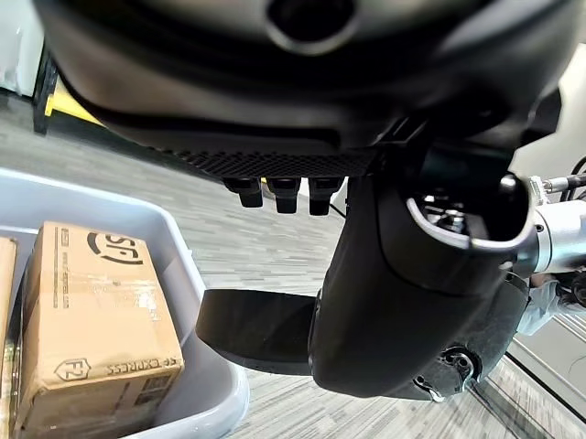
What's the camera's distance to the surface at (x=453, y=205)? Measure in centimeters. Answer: 6.8 centimeters
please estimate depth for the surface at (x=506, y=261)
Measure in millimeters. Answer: 65 millimeters
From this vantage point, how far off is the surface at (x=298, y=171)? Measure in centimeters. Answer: 7.8 centimeters
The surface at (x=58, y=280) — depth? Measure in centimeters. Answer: 33.8 centimeters
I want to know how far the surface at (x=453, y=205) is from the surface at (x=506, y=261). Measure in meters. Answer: 0.017 meters
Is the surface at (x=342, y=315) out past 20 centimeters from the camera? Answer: No
